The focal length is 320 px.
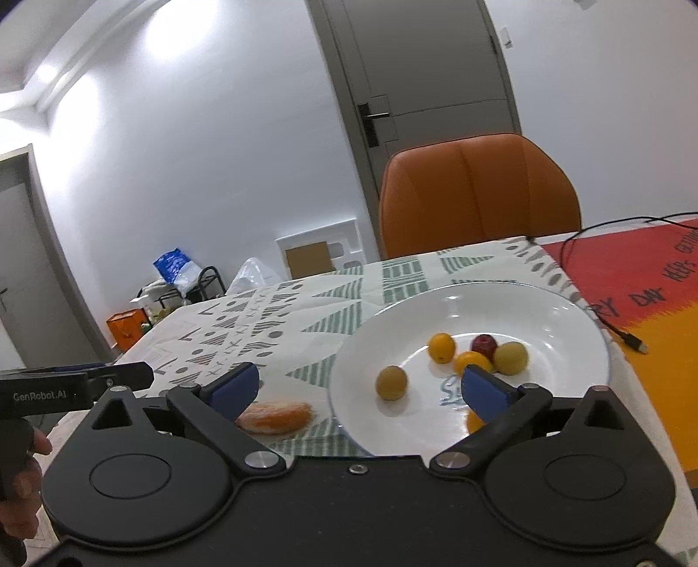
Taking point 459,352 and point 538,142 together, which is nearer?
point 459,352

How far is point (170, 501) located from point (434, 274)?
405 millimetres

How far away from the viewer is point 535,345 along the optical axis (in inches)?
9.43

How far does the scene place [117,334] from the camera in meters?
2.112

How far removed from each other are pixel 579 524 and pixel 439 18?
6.118 ft

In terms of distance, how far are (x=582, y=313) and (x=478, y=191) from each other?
56.7cm

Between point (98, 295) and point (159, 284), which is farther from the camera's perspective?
point (98, 295)

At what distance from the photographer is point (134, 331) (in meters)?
2.061

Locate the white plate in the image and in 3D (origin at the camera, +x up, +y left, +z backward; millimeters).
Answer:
(566, 317), at (-24, -168, -224)

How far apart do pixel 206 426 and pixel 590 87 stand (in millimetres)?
1204

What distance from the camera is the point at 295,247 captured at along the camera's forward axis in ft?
5.791

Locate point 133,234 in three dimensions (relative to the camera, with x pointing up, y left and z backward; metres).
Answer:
(0.372, 1.584, -1.871)

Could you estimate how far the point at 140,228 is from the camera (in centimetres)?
184.7

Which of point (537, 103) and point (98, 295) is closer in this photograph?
point (537, 103)

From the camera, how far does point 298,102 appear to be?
4.819 ft

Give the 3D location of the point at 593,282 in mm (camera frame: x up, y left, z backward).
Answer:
(6, -277, -313)

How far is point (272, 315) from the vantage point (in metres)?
0.447

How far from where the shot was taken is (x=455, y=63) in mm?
1297
